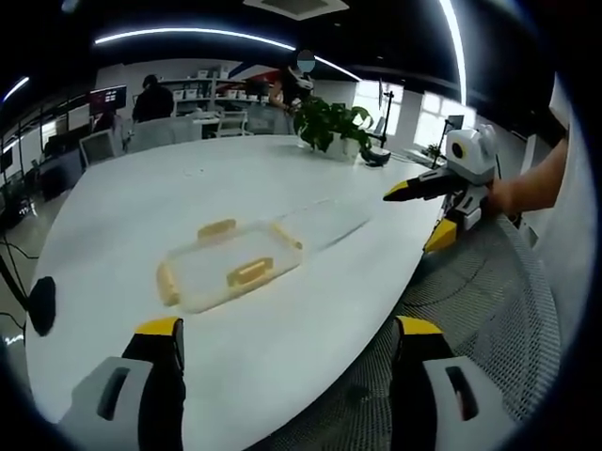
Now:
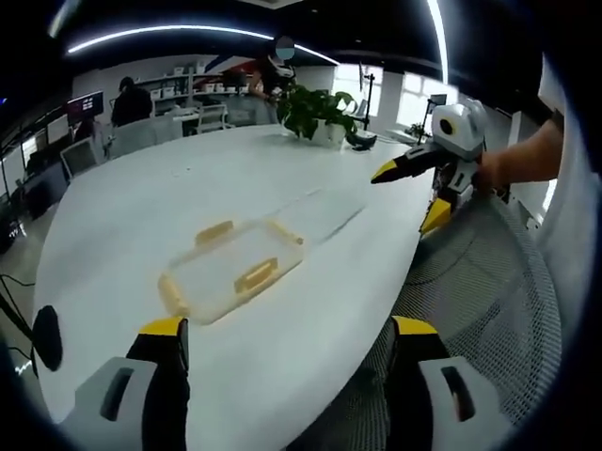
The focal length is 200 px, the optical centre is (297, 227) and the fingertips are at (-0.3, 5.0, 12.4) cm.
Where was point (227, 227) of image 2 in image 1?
[228, 225]
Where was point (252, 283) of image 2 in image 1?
[245, 278]
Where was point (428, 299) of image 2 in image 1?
[423, 317]
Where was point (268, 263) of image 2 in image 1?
[262, 262]
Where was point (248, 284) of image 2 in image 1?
[241, 278]
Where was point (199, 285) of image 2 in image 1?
[194, 275]
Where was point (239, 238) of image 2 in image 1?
[240, 237]
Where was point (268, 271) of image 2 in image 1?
[261, 269]
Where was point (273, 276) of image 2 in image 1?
[267, 275]
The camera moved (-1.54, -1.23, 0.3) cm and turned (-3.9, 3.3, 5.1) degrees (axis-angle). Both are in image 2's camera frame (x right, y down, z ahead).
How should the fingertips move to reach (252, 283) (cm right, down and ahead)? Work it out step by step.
Match in image 1: (245, 278)
Lens distortion: small
Without the rotation = (245, 278) rotated by (3.9, -3.3, -5.1) degrees = (238, 269)
Parallax in x = 238 - 252 = -14 px
Pixels from centre = 238 - 297 = -59 px
Depth = (focal length * move right - pixels from centre * move ahead) / parallax = (200 * (-1.54) - (-59) * 0.3) / (-14) = (-308 - (-17.7)) / (-14) = -290.3 / (-14) = 20.7 cm
Right of the camera ≈ -4.9 cm
Down from the camera ≈ 6.1 cm
From the fingertips = (right, down, depth) - fingertips = (-4.9, 6.1, 20.7) - (-0.3, 5.0, 12.4) = (-4.6, 1.1, 8.3) cm
If I closed now, would that point be between the fingertips? no
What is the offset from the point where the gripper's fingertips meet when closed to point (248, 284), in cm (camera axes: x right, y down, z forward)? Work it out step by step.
Match in image 1: (241, 278)
Lens distortion: small
Without the rotation = (241, 278) rotated by (3.9, -3.3, -5.1) degrees = (234, 270)
Parallax in x = 234 - 248 = -14 px
Pixels from centre = 234 - 297 = -63 px
Depth = (focal length * move right - pixels from centre * move ahead) / parallax = (200 * (-1.54) - (-63) * 0.3) / (-14) = (-308 - (-18.9)) / (-14) = -289.1 / (-14) = 20.7 cm
Right of the camera ≈ -5.3 cm
Down from the camera ≈ 6.2 cm
From the fingertips = (right, down, depth) - fingertips = (-5.3, 6.2, 20.7) - (-0.3, 5.0, 12.4) = (-5.0, 1.2, 8.3) cm
If I closed now, would that point be between the fingertips? no
